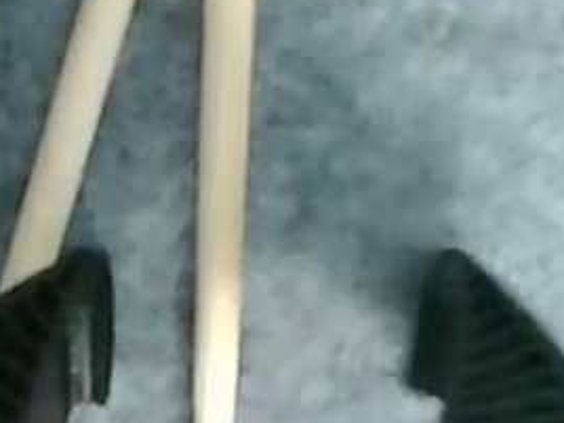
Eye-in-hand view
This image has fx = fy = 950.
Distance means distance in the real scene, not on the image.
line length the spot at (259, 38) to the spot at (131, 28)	1.6 cm
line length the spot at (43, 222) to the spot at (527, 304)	6.8 cm
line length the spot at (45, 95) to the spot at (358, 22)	4.1 cm
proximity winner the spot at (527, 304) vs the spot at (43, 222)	the spot at (43, 222)
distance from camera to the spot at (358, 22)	12.2 cm
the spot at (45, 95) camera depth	11.6 cm
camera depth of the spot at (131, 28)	11.6 cm
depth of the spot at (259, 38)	12.0 cm
